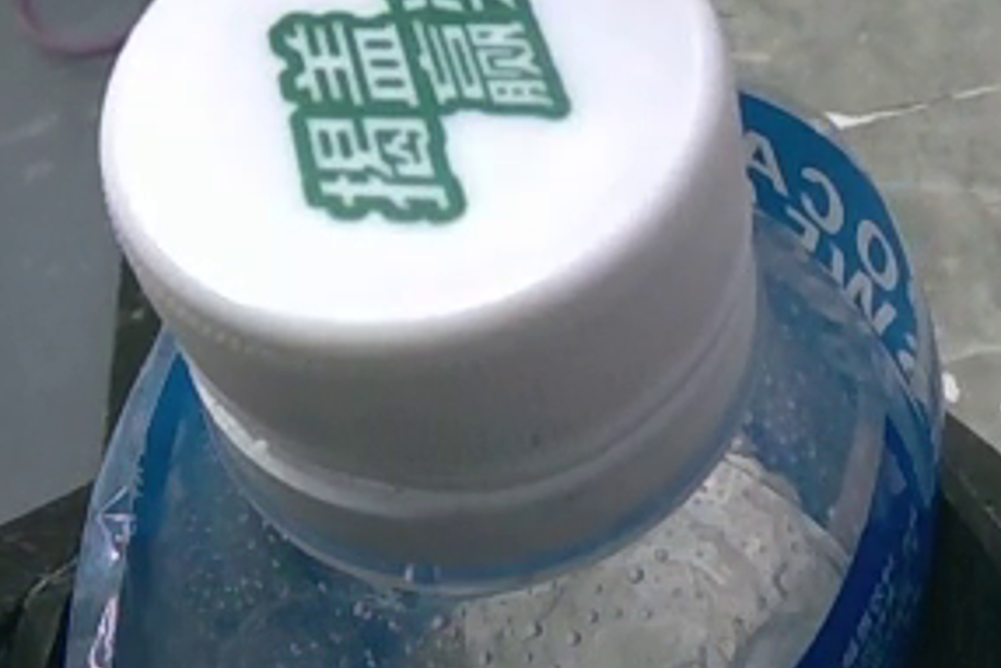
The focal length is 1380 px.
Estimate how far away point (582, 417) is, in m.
0.063
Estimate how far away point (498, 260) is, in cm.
5.6
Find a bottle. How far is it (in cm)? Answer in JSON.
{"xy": [509, 536], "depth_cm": 6.9}
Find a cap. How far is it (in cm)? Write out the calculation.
Position in the image: (421, 145)
Edge pixels: (187, 352), (728, 81)
Size in the image = sqrt((728 - 187)^2 + (352 - 81)^2) = 605 px
Physical size: about 2.6 cm
Depth = focal length * physical size / size in the image = 1380 * 2.6 / 605 = 5.9 cm
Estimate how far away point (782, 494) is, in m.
0.080
